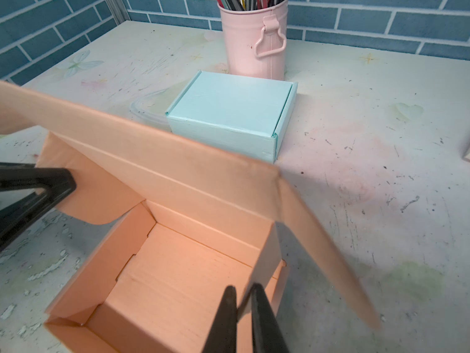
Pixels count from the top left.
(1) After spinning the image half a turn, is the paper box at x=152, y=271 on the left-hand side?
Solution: no
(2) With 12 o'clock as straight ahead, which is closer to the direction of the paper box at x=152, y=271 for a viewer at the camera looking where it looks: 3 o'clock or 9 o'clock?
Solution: 9 o'clock
